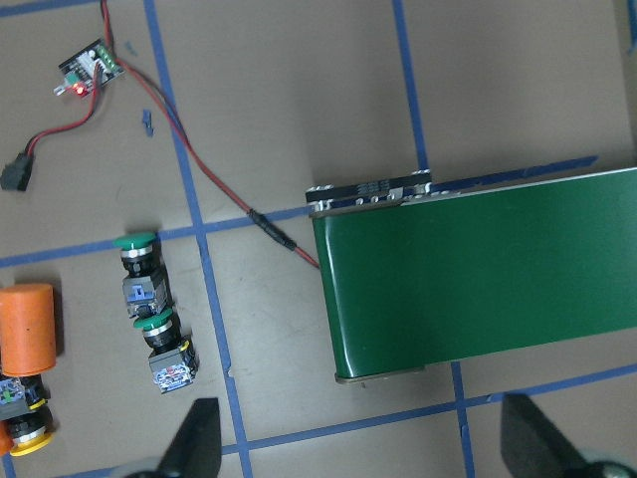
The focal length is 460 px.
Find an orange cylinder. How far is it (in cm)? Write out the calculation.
Pixel: (27, 323)
Opposite edges: (27, 284), (27, 375)
Size in the image = 375 - 284 = 91 px
Actual size ≈ 8.5 cm
Distance = focal length × actual size / size in the image = 460 × 8.5 / 91 = 43.0 cm
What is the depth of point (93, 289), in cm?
46.9
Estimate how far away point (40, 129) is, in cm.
44.6
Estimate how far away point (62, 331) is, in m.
0.470
